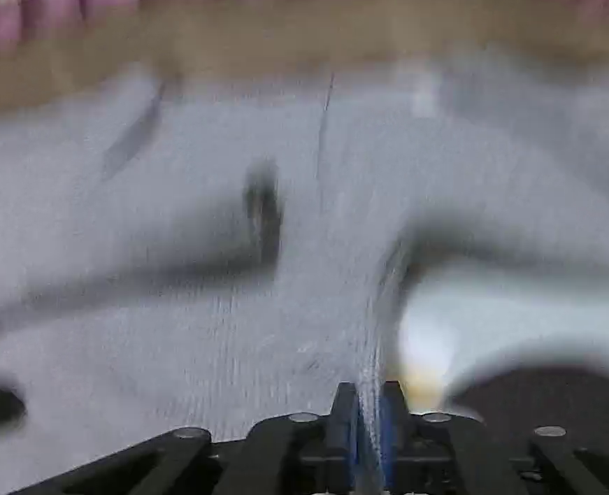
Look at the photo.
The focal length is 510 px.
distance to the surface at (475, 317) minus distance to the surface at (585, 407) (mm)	43
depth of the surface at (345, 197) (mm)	283
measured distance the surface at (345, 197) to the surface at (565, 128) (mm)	179
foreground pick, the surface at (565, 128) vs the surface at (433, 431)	surface at (433, 431)
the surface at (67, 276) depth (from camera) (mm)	249
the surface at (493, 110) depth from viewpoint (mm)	351
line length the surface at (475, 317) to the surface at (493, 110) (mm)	203
